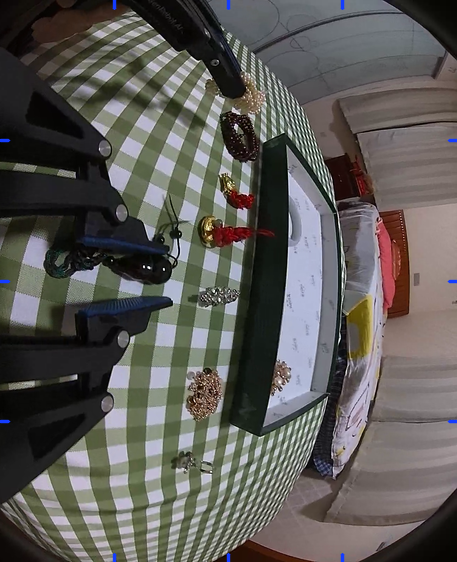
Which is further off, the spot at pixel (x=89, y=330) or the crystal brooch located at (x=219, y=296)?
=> crystal brooch located at (x=219, y=296)
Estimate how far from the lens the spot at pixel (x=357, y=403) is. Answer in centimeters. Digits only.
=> 68.0
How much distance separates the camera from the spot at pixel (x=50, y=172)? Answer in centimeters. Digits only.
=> 8.2
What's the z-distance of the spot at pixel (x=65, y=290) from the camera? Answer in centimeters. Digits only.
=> 9.0
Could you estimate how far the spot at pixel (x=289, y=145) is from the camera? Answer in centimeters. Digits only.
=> 24.0
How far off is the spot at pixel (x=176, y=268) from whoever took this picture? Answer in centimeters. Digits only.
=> 14.1
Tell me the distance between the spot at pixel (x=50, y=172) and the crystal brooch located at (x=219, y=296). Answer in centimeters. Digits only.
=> 14.2
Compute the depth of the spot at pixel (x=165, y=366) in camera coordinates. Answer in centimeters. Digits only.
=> 12.8
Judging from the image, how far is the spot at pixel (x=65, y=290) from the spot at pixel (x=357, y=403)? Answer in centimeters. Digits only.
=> 109.2
